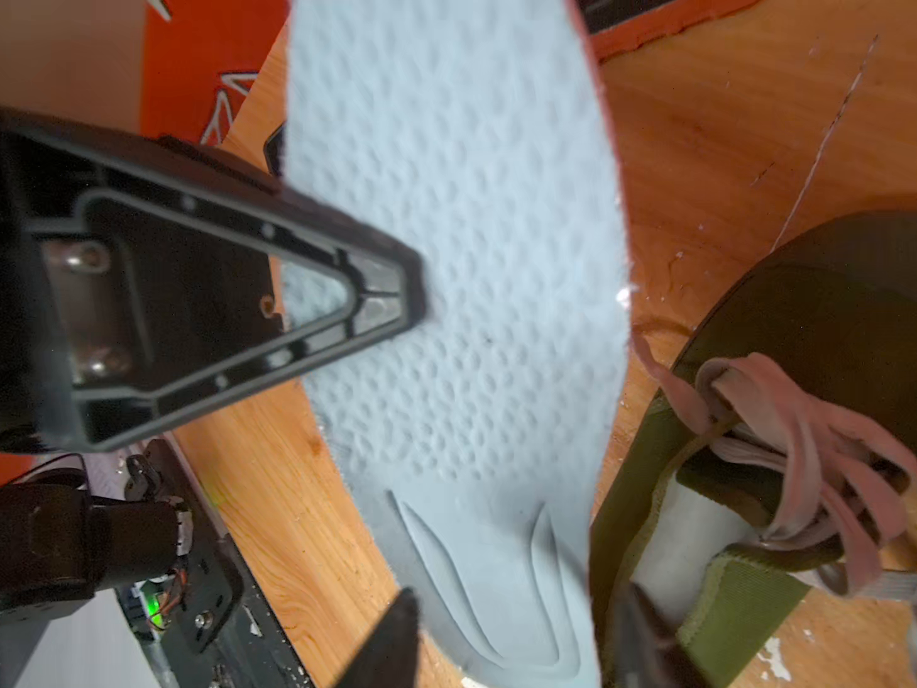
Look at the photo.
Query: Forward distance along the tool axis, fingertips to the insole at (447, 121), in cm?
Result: 1.4 cm more.
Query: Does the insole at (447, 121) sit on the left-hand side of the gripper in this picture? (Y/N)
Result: Y.
